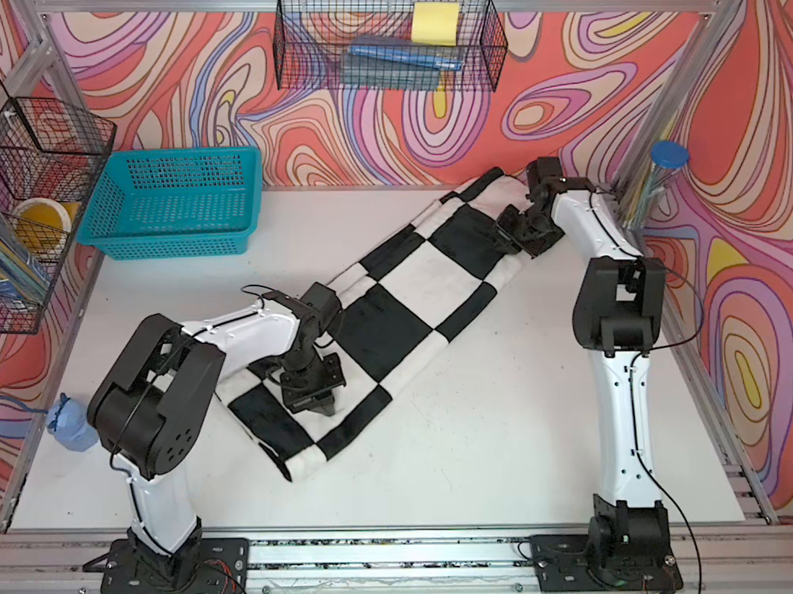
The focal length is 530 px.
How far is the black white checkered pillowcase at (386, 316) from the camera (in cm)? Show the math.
Actual size ≈ 23.0 cm
Edge pixels: (350, 271), (422, 360)
Apparent size = √((422 − 350)² + (360 − 271)²) = 114 px
Depth = focal length × actual size ÷ apparent size = 530 × 23.0 ÷ 114 = 106.9 cm
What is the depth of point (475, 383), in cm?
92.6
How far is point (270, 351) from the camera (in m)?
0.67
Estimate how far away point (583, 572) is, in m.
0.74
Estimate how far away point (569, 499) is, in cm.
82.0
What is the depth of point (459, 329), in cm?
98.5
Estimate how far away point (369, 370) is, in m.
0.93
